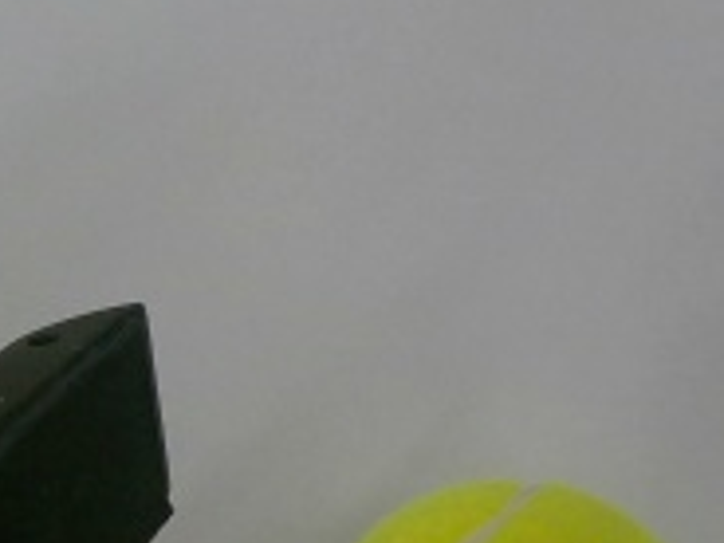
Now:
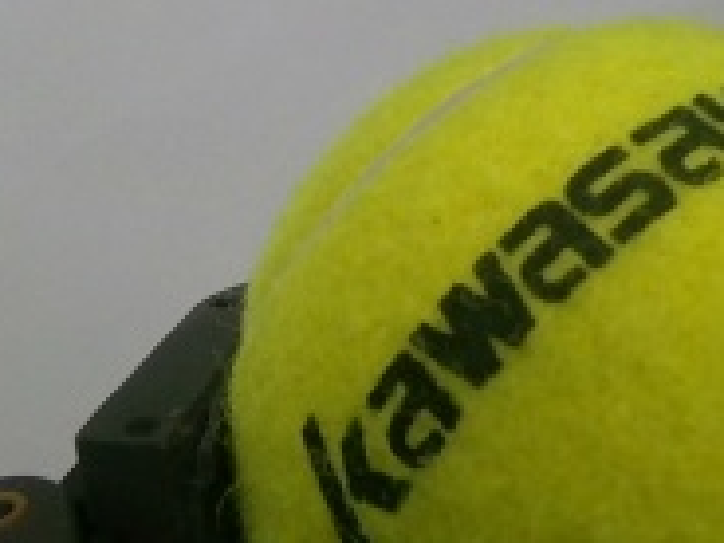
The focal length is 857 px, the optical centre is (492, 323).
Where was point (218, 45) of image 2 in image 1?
[170, 232]
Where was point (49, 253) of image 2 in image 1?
out of view
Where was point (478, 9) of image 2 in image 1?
[473, 181]
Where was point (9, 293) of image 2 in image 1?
out of view
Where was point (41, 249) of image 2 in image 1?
out of view
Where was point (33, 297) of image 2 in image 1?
out of view
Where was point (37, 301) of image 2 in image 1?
out of view
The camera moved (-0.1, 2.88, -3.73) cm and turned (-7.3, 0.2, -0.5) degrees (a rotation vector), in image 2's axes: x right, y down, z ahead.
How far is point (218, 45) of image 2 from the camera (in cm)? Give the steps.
In image 1: (170, 232)
Lens distortion: small
Without the rotation = (170, 232) rotated by (7.3, -0.2, 0.5) degrees = (161, 116)
Disparity in y = 116 - 45 = 71 px
Pixels from centre = 116 - 323 = -207 px
Depth = (focal length * move down - pixels from centre * move ahead) / disparity = (857 * 2.88 - (-207) * (-3.73)) / 71 = (2468.16 - 772.11) / 71 = 1696.05 / 71 = 23.9 cm
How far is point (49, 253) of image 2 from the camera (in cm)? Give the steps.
In image 1: out of view, so can't triangulate
Estimated depth: about 20.0 cm
